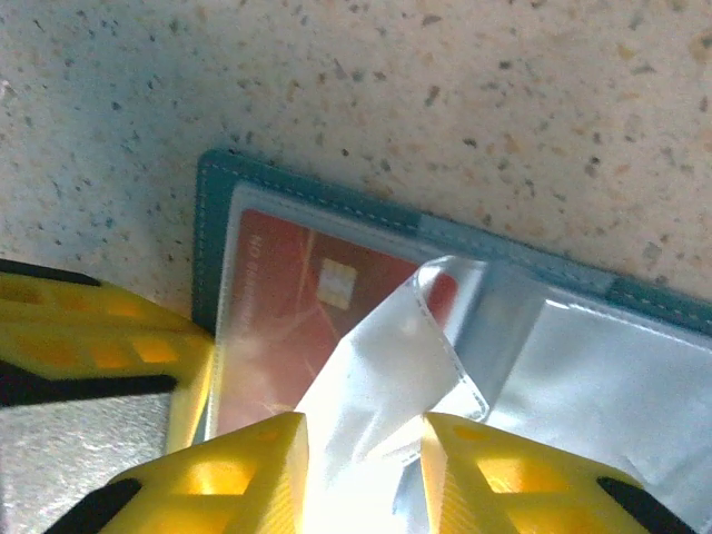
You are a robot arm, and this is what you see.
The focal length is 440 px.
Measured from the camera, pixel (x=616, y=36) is 8 centimetres away.
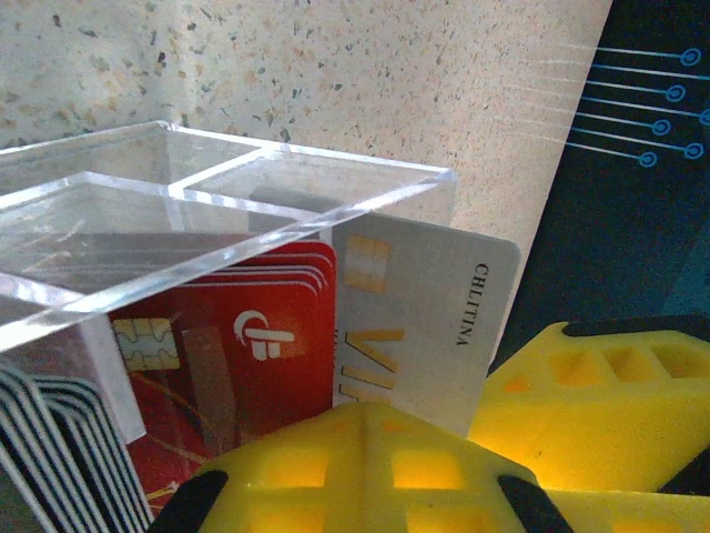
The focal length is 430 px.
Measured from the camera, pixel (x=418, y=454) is 7 centimetres away.
